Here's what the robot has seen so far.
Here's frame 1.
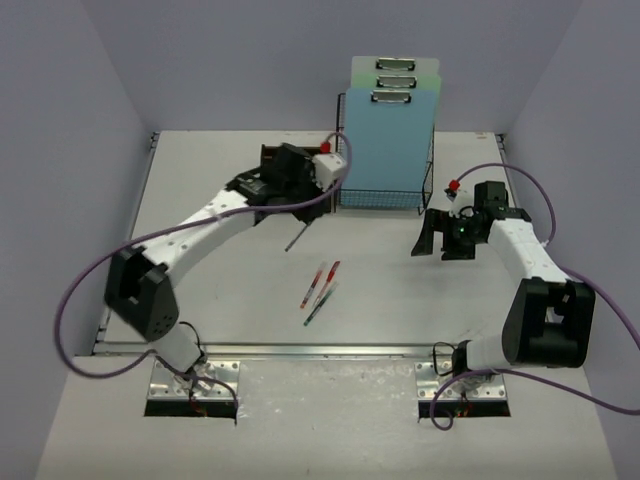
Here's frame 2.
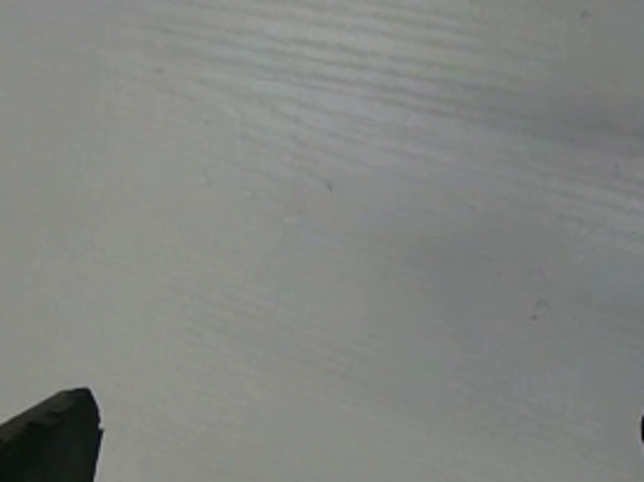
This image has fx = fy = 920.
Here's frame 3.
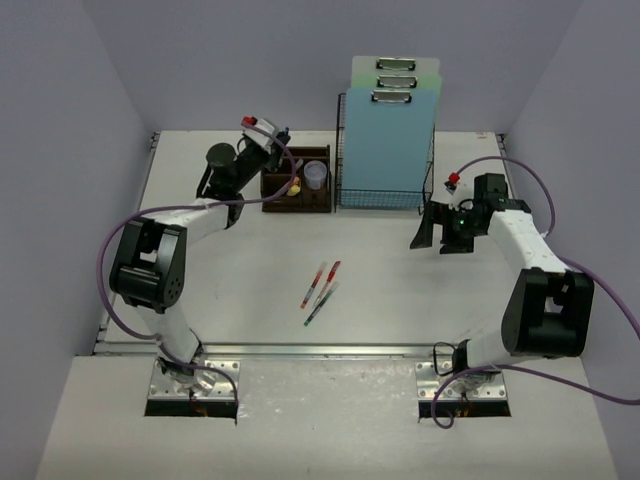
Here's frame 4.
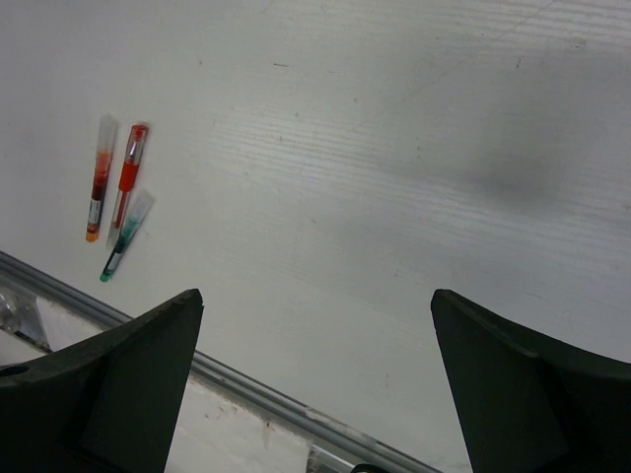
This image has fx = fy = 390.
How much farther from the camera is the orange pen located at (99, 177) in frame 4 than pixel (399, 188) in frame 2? 10.2 centimeters
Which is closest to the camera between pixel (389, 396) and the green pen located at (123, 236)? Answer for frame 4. Pixel (389, 396)
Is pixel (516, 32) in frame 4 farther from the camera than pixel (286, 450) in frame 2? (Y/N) N
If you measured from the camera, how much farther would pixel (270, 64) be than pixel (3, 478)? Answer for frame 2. 13.0 centimeters
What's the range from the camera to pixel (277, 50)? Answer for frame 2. 24.2 centimeters
